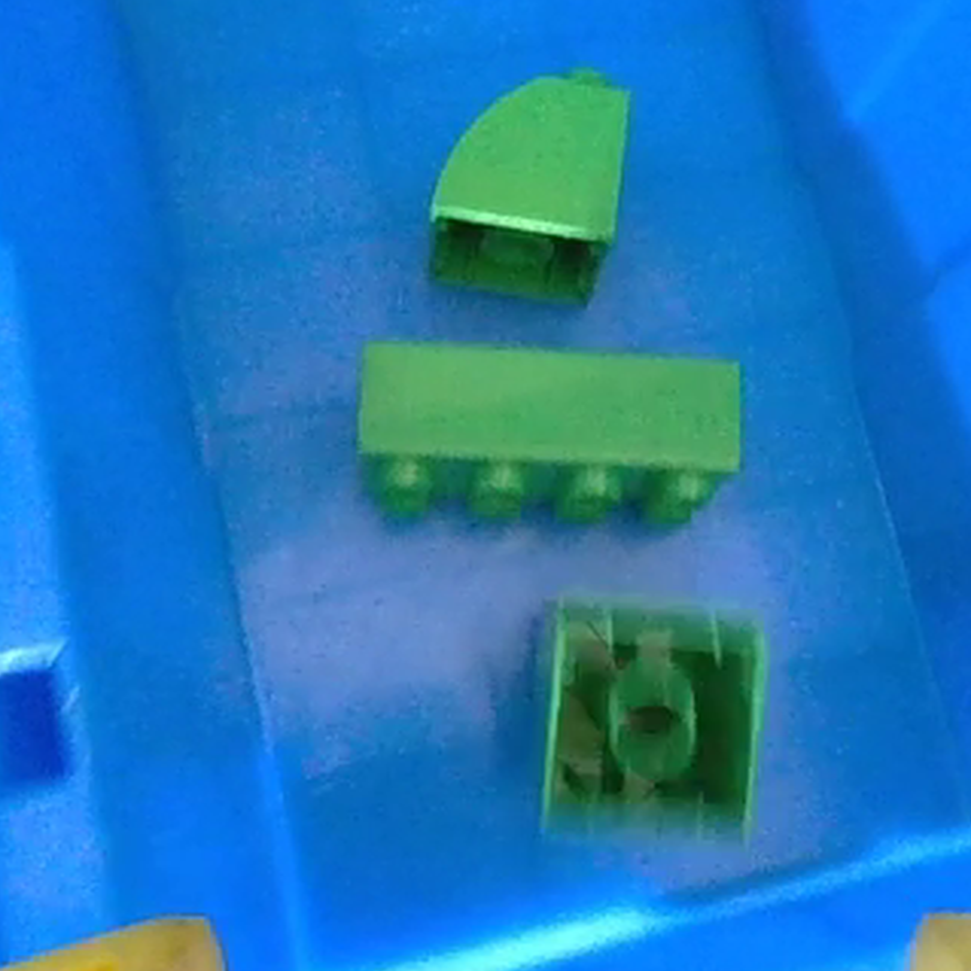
> width of the green lego at [528, 193] less than 5 centimetres? Answer yes or no.
Yes
> Relative to the green lego at [528, 193], is the blue tray at [7, 153] on the left or the right in the image?
Left
> The green block at [500, 430] is the goal: which vertical direction on screen gets the blue tray at [7, 153] there?
Down
> Imagine the robot picked up the blue tray at [7, 153] and placed it at the green block at [500, 430]. Would it have moved the object closer to the camera or farther from the camera?
Farther
> i want the green lego at [528, 193] where the green block at [500, 430] is. how far left/right, up/down and forward/back in camera terms?
Left by 0.4 centimetres, then down by 4.1 centimetres, then back by 0.7 centimetres
